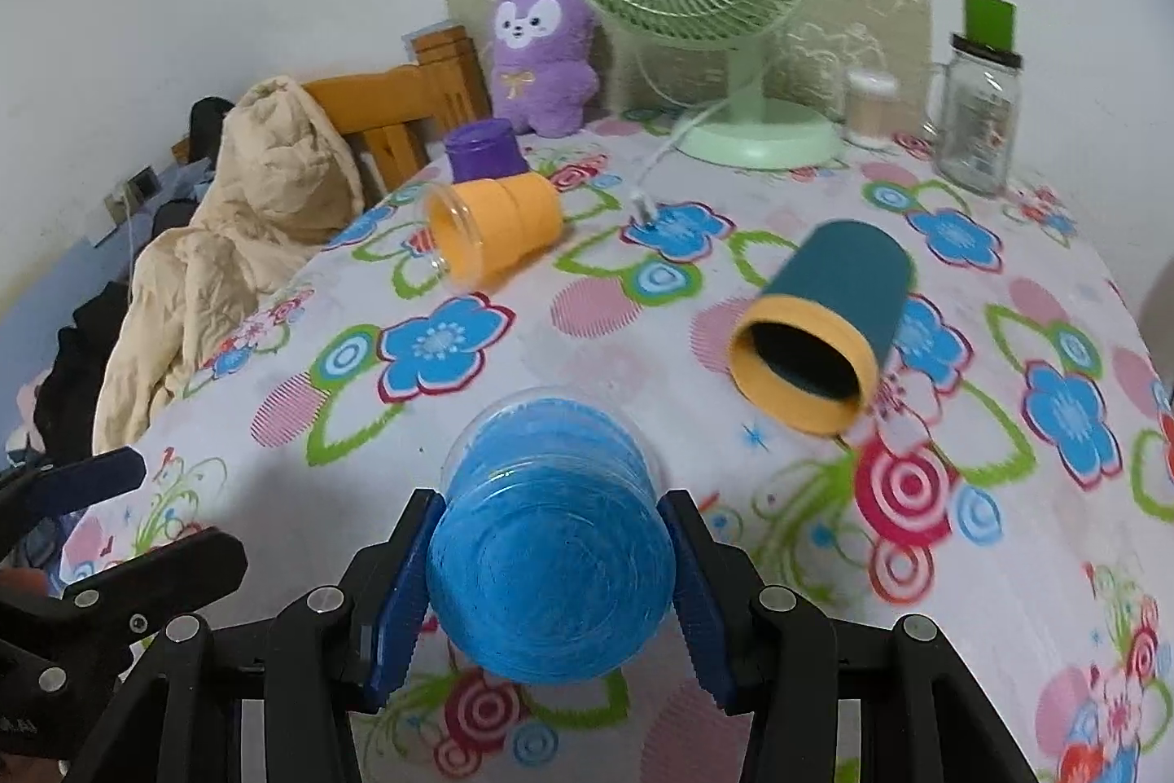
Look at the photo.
closer one (the purple plush toy located at (543, 80), the purple cup located at (479, 150)):
purple cup
width (the orange cup located at (488, 223)) (centimetres):
6
the orange cup located at (488, 223) depth (from camera) (centimetres):
28
